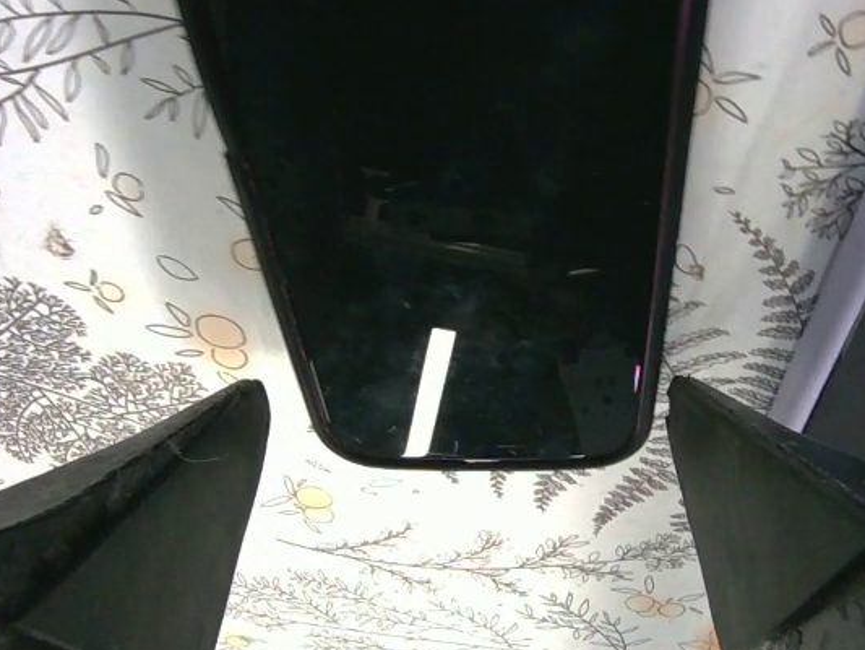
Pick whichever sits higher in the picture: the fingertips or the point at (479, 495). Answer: The fingertips.
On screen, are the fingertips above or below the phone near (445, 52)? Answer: Below.
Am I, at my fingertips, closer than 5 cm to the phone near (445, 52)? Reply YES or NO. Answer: NO.
